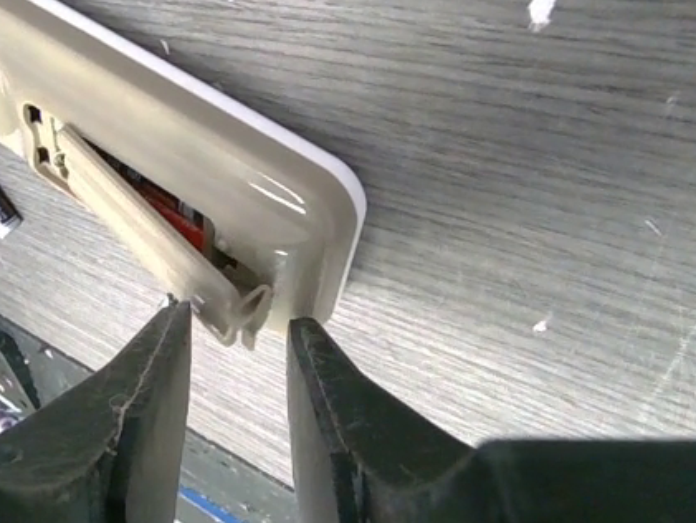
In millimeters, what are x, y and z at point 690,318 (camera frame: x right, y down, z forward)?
(54, 9, 123)

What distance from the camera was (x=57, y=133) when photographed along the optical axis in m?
0.156

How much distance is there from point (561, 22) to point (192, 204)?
0.076 meters

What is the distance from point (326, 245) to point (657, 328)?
0.057m

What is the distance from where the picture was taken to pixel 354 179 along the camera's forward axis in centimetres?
13.6

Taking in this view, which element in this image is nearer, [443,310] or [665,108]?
[665,108]

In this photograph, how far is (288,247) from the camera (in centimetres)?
13.5

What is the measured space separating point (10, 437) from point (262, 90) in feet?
0.286

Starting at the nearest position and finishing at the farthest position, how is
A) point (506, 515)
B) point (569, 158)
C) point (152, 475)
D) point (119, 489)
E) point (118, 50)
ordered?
point (506, 515), point (119, 489), point (152, 475), point (569, 158), point (118, 50)

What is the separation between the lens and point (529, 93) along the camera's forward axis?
0.112 meters

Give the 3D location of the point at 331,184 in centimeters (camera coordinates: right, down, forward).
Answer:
(-0.3, -1.4, 13.1)

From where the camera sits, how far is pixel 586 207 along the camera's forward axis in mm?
119

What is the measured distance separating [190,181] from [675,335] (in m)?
0.090

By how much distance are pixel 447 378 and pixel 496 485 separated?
5.22 inches

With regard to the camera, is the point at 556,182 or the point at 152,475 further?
the point at 556,182

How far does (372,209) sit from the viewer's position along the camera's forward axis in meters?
0.146

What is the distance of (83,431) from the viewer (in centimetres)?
8.0

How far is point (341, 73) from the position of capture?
0.420 ft

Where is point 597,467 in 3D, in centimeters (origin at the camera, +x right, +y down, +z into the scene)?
(1.2, 1.0, 3.6)

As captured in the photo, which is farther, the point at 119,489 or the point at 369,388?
the point at 369,388

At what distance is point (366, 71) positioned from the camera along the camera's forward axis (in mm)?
125

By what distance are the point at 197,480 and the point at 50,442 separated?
10.00 inches

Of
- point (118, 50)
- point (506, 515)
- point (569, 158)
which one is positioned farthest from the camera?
point (118, 50)
